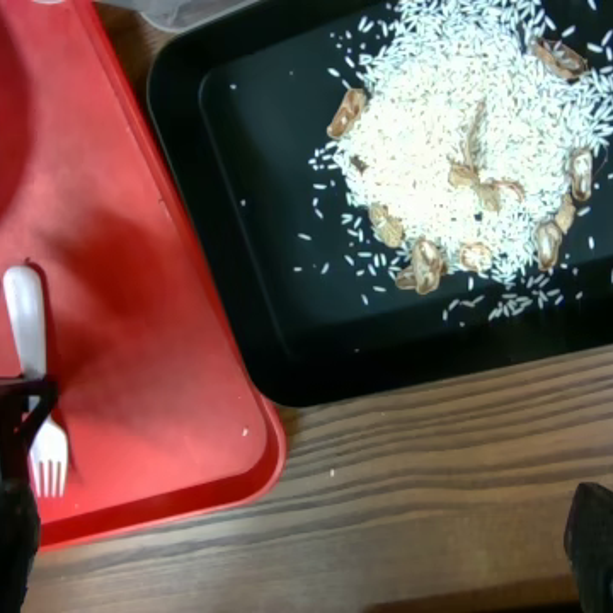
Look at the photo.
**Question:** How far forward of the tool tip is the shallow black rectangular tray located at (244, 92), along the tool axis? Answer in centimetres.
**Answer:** 22.6

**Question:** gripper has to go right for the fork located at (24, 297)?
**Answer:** no

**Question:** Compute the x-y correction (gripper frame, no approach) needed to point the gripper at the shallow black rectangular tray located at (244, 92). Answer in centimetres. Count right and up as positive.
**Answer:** -3.0, 5.3

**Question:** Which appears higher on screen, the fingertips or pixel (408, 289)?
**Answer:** pixel (408, 289)

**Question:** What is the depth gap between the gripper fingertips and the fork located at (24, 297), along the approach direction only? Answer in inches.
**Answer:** 9.2

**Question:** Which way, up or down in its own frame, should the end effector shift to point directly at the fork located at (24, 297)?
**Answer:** down

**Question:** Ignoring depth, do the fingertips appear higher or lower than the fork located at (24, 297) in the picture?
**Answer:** lower

